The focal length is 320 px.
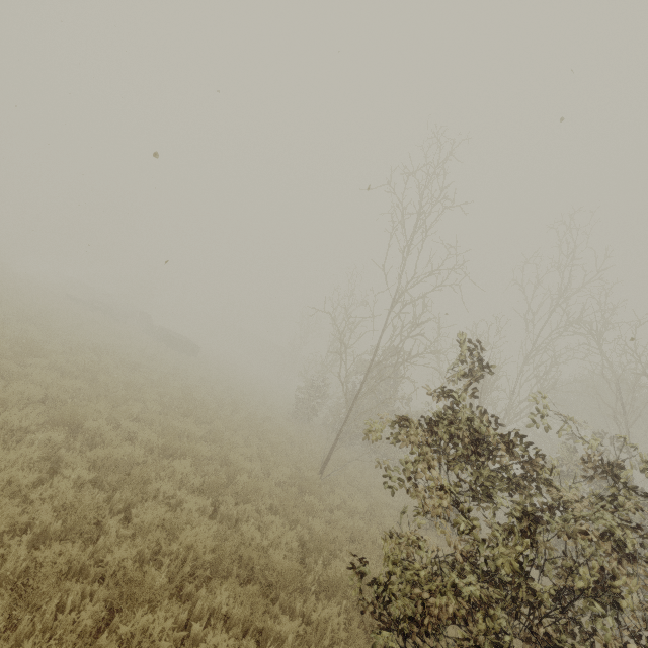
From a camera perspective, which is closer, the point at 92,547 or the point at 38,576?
the point at 38,576

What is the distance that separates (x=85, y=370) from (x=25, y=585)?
909cm

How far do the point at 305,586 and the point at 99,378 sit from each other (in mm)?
9028

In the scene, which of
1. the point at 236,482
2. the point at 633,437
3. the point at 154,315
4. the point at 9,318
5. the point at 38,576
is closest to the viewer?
the point at 38,576

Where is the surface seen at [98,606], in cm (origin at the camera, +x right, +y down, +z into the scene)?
(-265, 333, 382)

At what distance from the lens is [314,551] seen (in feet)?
22.8

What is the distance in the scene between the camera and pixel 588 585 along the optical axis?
356 cm

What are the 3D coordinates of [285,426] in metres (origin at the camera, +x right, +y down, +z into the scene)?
(-2.24, 5.91, 18.62)

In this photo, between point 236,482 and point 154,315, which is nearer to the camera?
point 236,482

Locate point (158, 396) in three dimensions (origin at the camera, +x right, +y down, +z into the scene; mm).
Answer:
(-6530, 2856, 12781)

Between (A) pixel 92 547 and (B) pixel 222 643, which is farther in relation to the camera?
(A) pixel 92 547

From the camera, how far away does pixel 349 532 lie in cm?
850

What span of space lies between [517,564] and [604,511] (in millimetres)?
1279

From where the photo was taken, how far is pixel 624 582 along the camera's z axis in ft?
11.3

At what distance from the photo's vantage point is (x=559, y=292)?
16.8 meters

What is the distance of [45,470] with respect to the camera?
5707 mm

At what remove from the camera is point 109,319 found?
1040 inches

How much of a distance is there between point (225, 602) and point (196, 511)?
267 centimetres

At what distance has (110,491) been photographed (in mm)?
5656

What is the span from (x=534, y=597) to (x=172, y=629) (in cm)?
435

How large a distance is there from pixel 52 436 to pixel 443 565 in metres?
7.18

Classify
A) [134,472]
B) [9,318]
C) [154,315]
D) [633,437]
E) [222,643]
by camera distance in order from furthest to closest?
[154,315] > [633,437] > [9,318] > [134,472] > [222,643]

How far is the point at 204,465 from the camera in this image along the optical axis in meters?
8.74
